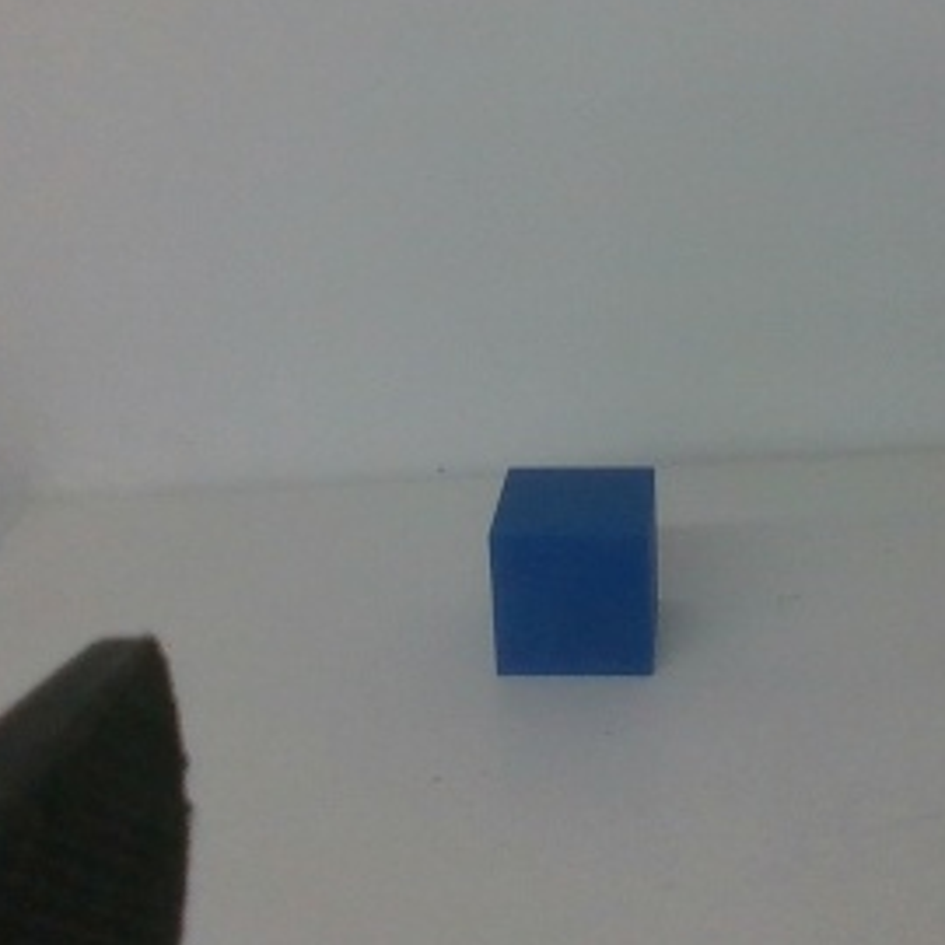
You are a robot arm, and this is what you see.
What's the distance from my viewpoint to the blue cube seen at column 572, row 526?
The camera is 50 cm from the blue cube seen at column 572, row 526.
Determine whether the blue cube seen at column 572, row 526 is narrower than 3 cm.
no
